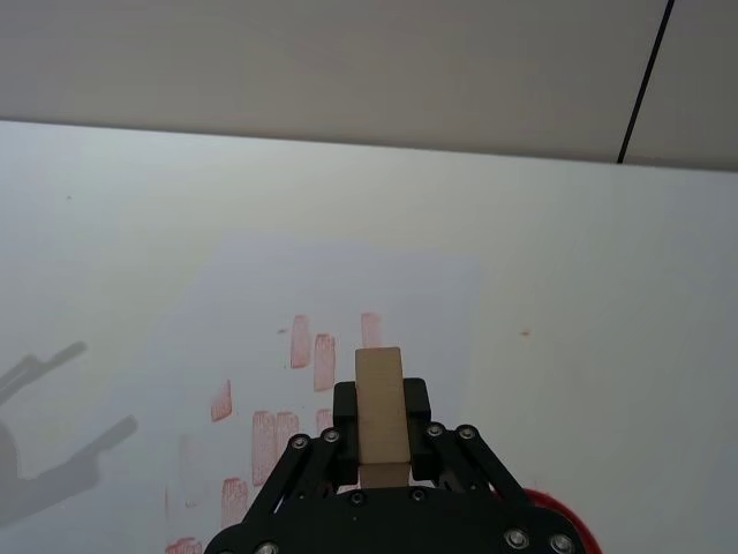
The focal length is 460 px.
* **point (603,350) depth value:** 0.273 m
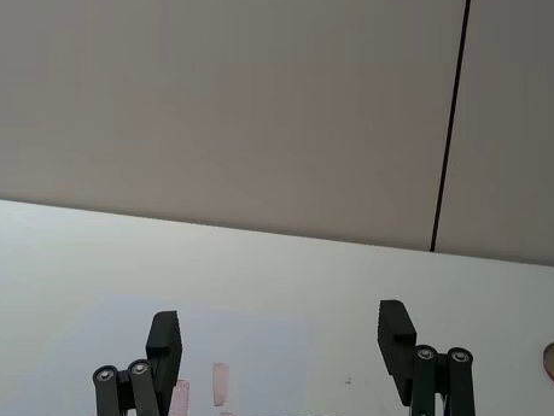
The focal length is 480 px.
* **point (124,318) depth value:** 0.426 m
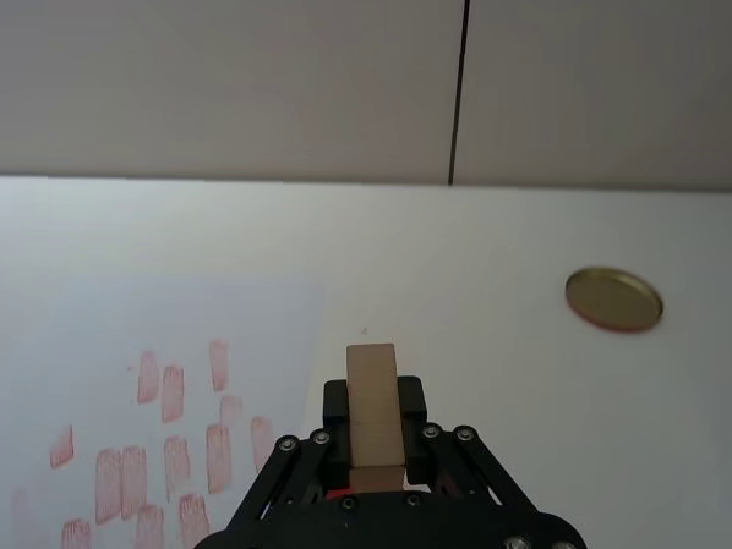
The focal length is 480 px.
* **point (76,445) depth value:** 0.277 m
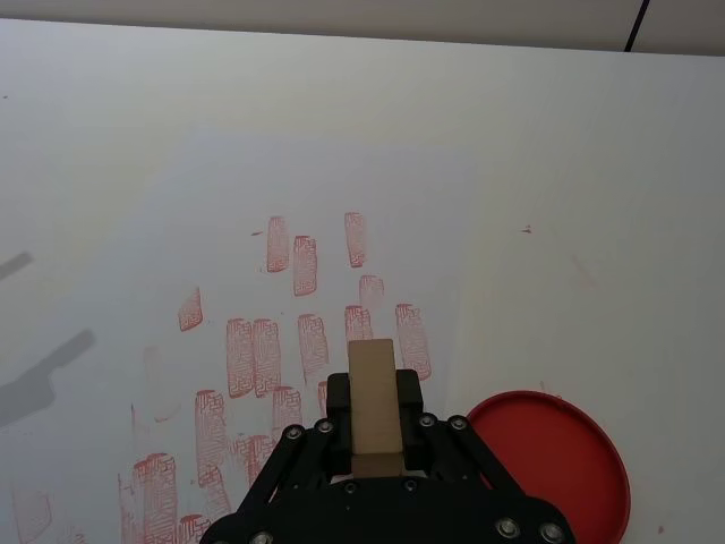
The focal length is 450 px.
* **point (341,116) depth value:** 0.330 m
